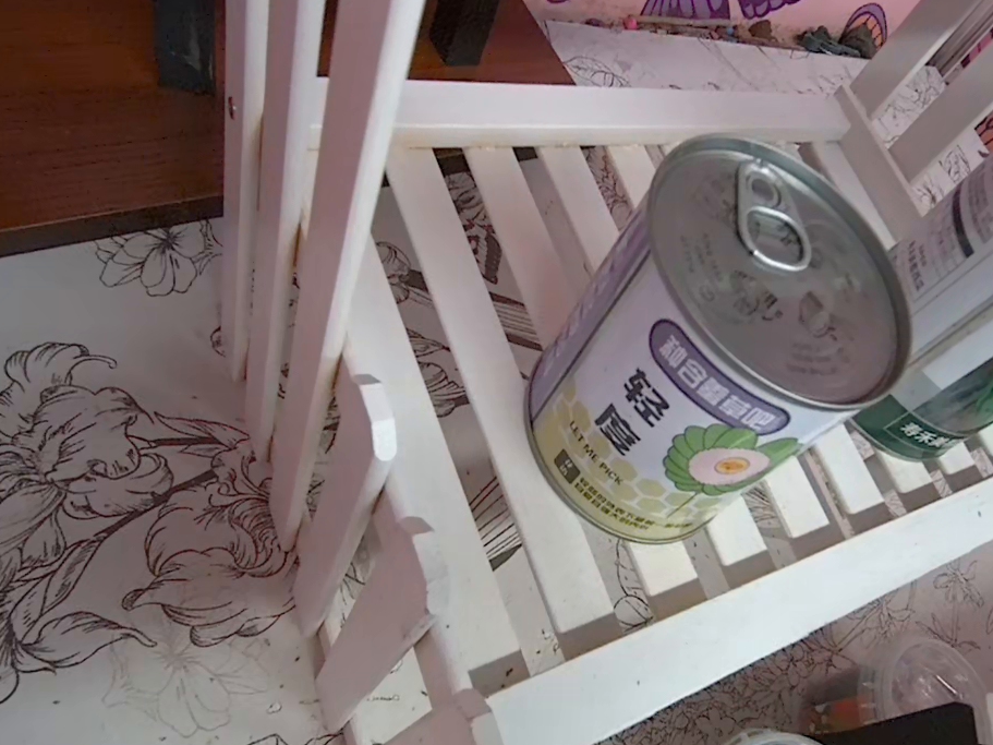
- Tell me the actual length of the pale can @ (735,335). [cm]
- 10.8 centimetres end to end.
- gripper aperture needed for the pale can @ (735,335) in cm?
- 6.4 centimetres, roughly.
